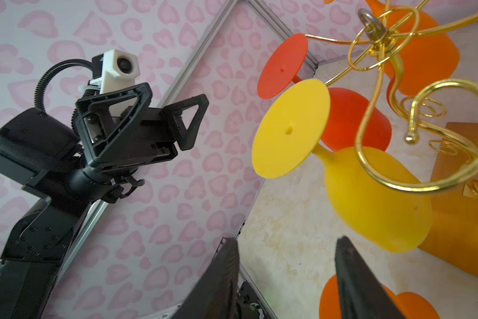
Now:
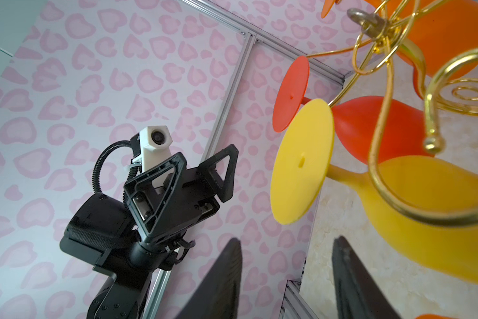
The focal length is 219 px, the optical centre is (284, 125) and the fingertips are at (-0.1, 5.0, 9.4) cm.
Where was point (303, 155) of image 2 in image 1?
[291, 124]
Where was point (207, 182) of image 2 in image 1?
[169, 126]
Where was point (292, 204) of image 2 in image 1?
[275, 165]
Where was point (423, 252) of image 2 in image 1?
[365, 222]
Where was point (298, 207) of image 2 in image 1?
[281, 169]
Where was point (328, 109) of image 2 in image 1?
[327, 91]
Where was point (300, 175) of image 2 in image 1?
[286, 140]
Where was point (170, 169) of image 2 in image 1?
[133, 98]
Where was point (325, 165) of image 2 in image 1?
[317, 137]
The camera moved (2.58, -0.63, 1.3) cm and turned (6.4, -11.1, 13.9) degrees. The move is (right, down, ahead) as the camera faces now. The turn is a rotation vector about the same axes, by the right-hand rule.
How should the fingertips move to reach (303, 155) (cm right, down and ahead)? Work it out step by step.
Match in image 1: (291, 124)
Lens distortion: small
Without the rotation = (291, 124) rotated by (-6.4, 11.1, -13.9) degrees = (337, 142)
Disparity in x = 337 − 303 = 34 px
Pixels from centre = 337 − 284 = 53 px
Depth = (focal length × move right − pixels from centre × move ahead) / disparity = (219 × 2.58 − 53 × 1.3) / 34 = (565.02 − 68.9) / 34 = 496.12 / 34 = 14.6 cm
Right of the camera = (x − centre x) × depth / focal length = (303 − 284) × 14.6 / 219 = 1.3 cm
Down from the camera = (y − centre y) × depth / focal length = (155 − 125) × 14.6 / 219 = 2.0 cm
From the fingertips = (right, down, depth) − fingertips = (1.3, 2.0, 14.6) − (-0.1, 5.0, 9.4) = (1.4, -3.0, 5.2) cm
Between the fingers? no
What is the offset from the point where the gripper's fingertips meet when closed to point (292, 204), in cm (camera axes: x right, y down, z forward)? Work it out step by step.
Match in image 1: (275, 165)
Lens distortion: small
Without the rotation = (275, 165) rotated by (-6.4, 11.1, -13.9) degrees = (331, 187)
Disparity in x = 331 − 292 = 39 px
Pixels from centre = 331 − 284 = 47 px
Depth = (focal length × move right − pixels from centre × move ahead) / disparity = (219 × 2.58 − 47 × 1.3) / 39 = (565.02 − 61.1) / 39 = 503.92 / 39 = 12.9 cm
Right of the camera ≈ 0.5 cm
Down from the camera ≈ 4.3 cm
From the fingertips = (right, down, depth) − fingertips = (0.5, 4.3, 12.9) − (-0.1, 5.0, 9.4) = (0.6, -0.7, 3.5) cm
Between the fingers? no
